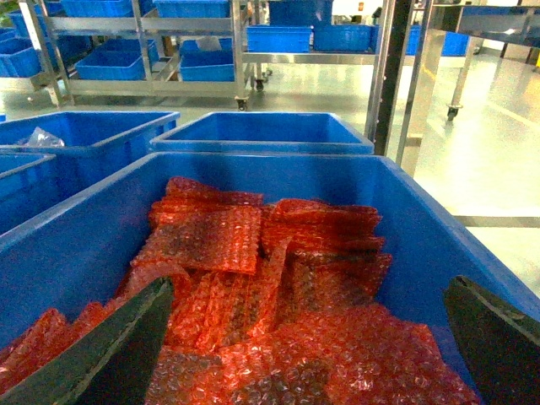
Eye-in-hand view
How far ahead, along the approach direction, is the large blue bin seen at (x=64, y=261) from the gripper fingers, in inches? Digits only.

5.9

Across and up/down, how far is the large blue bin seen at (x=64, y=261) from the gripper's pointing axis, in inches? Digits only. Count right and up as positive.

[-7.5, -4.4]

